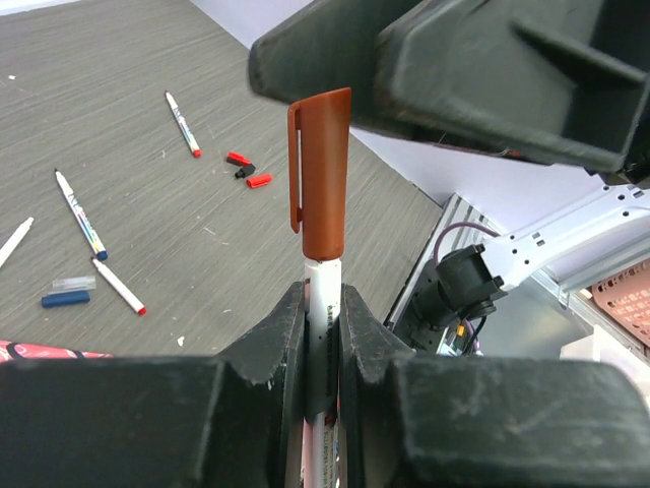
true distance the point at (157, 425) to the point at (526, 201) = 84.1 centimetres.
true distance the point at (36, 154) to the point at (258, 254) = 29.6 centimetres.
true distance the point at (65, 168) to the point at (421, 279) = 52.4 centimetres.
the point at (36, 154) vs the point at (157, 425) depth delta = 44.8 centimetres.
